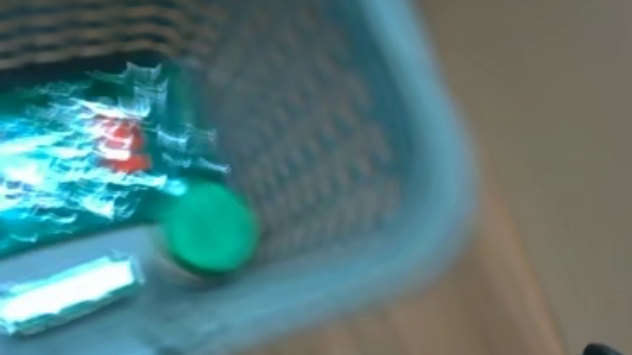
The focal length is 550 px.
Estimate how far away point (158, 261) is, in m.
0.45
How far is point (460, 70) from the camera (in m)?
0.68
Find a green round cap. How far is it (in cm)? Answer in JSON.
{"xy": [208, 223], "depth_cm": 40.2}
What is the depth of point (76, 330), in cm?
41.4
